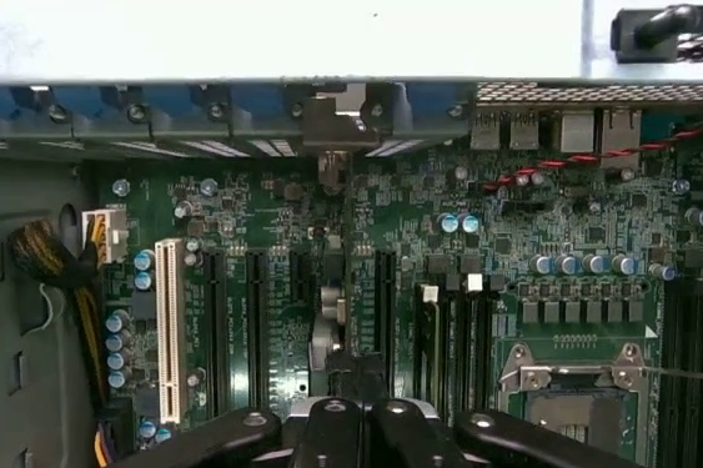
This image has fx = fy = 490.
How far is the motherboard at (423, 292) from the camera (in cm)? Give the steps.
True size ≈ 27.6 cm
Opposite edges: (105, 281), (665, 302)
Size in pixels = √((665 − 105)² + (302 − 281)²) = 560 px
Distance from the camera = focal length × true size ÷ size in pixels = 490 × 27.6 ÷ 560 = 24.1 cm
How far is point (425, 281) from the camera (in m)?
0.24
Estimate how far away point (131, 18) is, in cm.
8.3
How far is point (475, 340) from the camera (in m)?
0.24
